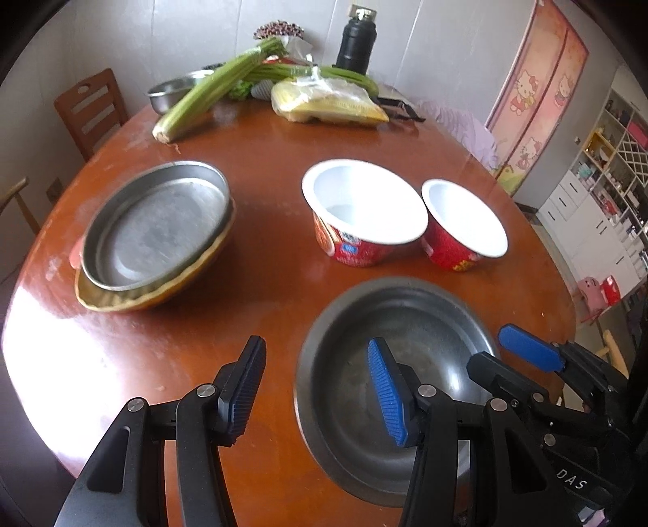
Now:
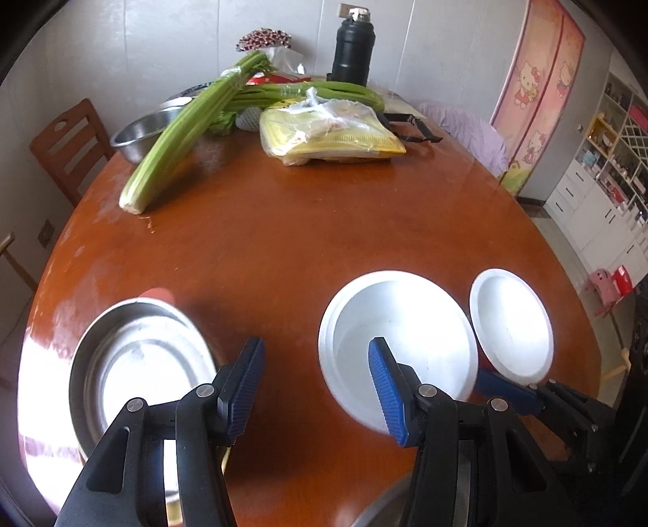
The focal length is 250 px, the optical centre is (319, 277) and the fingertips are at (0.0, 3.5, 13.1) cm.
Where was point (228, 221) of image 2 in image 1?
[241, 149]
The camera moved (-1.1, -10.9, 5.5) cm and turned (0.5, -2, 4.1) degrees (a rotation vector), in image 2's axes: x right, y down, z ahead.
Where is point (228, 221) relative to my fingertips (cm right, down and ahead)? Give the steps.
Same point in image 1: (241, 149)
Lens distortion: too large to triangulate
Depth by eye ~ 26.1 cm
Right of the camera ~ -10.2 cm
Down from the camera ~ -6.2 cm
From the fingertips = (right, down, depth) - fingertips = (-10.2, -6.2, 26.1) - (0.0, 3.5, 13.1) = (-10.2, -9.7, 13.0) cm
Between the fingers? no
